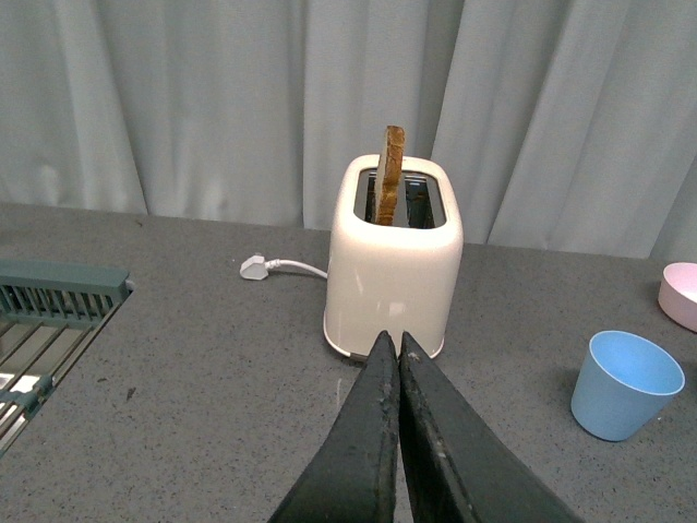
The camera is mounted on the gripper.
The camera is separated from the grey-green rack @ <49, 316> by 59.6 cm.
The camera is separated from point <543, 277> by 64.9 cm.
The camera is separated from point <297, 381> by 45.3 cm.
The camera is separated from point <502, 210> by 67.4 cm.
The camera is separated from point <397, 185> by 38.6 cm.
The camera is separated from point <99, 60> by 60.3 cm.
